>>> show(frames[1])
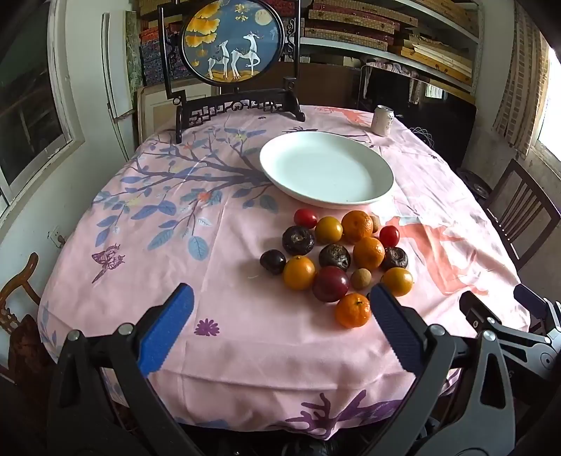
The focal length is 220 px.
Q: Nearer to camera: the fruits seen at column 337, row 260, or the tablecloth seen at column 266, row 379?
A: tablecloth
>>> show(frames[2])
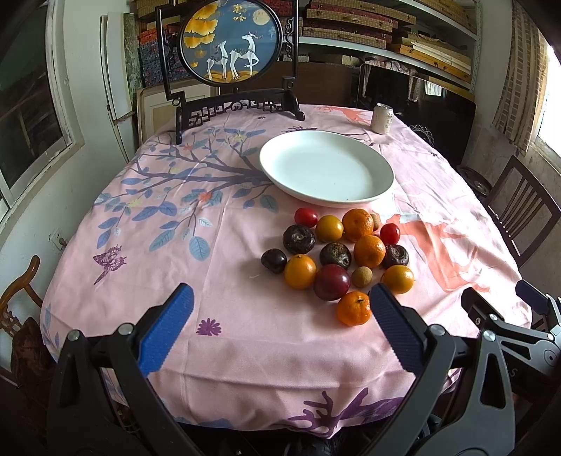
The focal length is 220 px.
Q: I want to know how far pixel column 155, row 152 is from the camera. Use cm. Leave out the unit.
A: 47.7
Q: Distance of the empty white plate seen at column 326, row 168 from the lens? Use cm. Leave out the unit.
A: 40.3
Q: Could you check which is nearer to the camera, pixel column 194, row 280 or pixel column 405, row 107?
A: pixel column 194, row 280
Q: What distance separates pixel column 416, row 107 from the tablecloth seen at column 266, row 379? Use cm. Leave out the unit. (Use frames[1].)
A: 291.4
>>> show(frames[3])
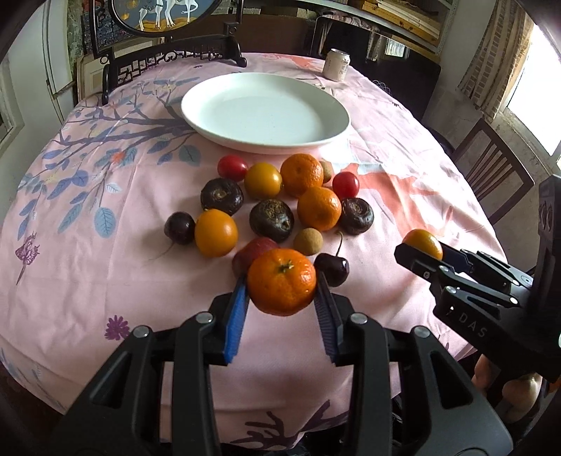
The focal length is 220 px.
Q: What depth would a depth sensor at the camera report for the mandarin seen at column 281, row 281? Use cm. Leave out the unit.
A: 10.3
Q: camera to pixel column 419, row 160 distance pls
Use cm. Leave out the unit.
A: 31.9
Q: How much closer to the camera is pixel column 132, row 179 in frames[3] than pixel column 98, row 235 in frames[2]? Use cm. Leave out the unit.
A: 7.3
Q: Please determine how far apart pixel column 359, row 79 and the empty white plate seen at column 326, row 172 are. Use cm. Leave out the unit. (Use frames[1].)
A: 109.0
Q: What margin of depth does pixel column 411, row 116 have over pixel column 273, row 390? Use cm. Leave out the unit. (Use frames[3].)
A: 30.6
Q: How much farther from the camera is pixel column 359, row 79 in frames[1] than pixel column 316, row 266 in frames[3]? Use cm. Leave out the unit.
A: 87.6
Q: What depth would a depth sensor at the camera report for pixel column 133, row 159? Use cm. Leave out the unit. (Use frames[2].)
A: 45.2
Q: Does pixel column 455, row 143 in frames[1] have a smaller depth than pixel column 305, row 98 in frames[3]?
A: Nope.
